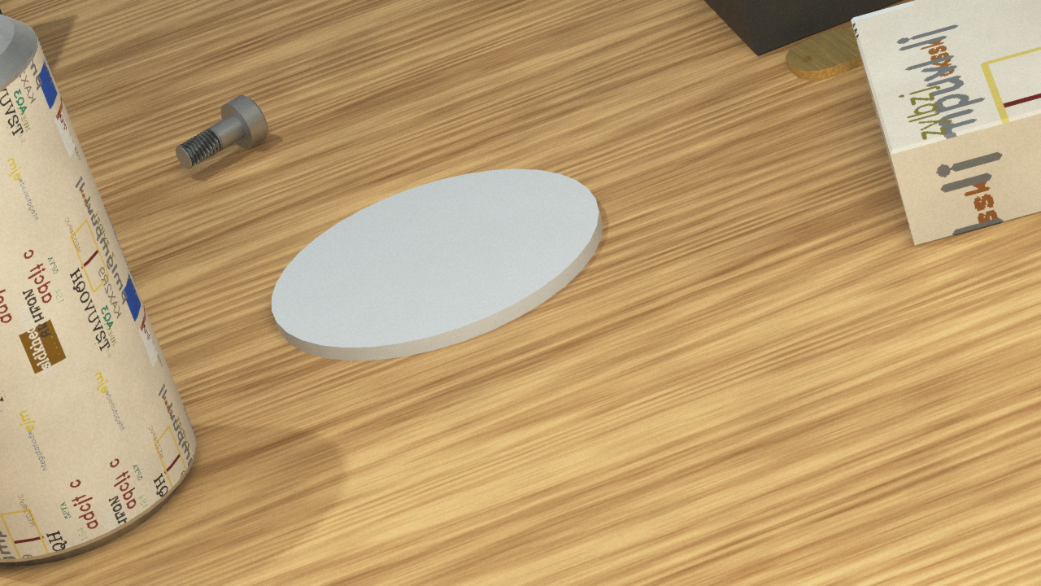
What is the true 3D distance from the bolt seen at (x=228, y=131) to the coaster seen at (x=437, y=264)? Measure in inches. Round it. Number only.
5

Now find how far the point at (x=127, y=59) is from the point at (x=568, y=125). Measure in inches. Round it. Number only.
8

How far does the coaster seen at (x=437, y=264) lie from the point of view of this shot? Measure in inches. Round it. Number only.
34

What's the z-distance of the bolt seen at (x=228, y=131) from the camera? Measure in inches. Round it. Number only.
38

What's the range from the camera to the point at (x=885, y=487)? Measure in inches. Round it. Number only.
28

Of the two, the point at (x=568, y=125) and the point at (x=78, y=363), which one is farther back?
point at (x=568, y=125)

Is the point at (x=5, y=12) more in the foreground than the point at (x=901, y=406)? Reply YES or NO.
NO

